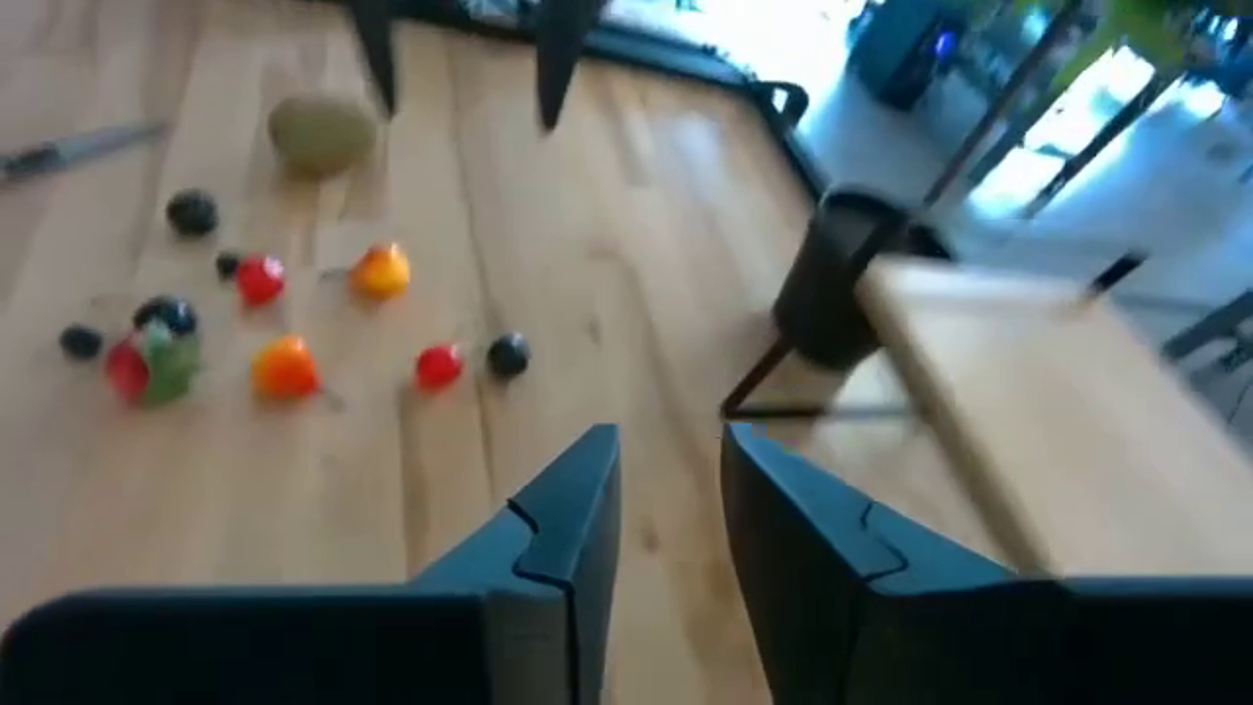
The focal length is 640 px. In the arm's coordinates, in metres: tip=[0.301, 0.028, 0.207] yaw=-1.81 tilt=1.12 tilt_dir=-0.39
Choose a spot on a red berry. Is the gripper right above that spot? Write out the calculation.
Red berry: at (437, 373)
Where the gripper would land: below the picture
Error right in the picture ≈ -0.055 m
Error up in the picture ≈ 0.164 m
Picture right, in the arm's axes = (cos(yaw), sin(yaw)) = (cos(-1.81), sin(-1.81)) = (-0.237, -0.972)
Picture up, in the arm's axes = (-sin(yaw), cos(yaw)) = (0.972, -0.237)
Move = error right × picture right + error up × picture up = -0.055 × (-0.237, -0.972) + 0.164 × (0.972, -0.237) = (0.172, 0.015) m
Goal = tip + move = (0.301, 0.028) + (0.172, 0.015) = (0.473, 0.043) m
Distance to move = √(0.172² + 0.015²) = 0.173 m
Lined up (within 0.02 m)? 0.173 ≥ 0.02, so no
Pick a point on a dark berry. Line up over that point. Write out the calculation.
Dark berry: at (188, 208)
Where the gripper would land: below the picture
Error right in the picture ≈ -0.207 m
Error up in the picture ≈ 0.236 m
Picture right, in the arm's axes = (cos(yaw), sin(yaw)) = (cos(-1.81), sin(-1.81)) = (-0.237, -0.972)
Picture up, in the arm's axes = (-sin(yaw), cos(yaw)) = (0.972, -0.237)
Move = error right × picture right + error up × picture up = -0.207 × (-0.237, -0.972) + 0.236 × (0.972, -0.237) = (0.278, 0.145) m
Goal = tip + move = (0.301, 0.028) + (0.278, 0.145) = (0.579, 0.173) m
Distance to move = √(0.278² + 0.145²) = 0.314 m
Lined up already (within 0.02 m)? 0.314 ≥ 0.02, so no
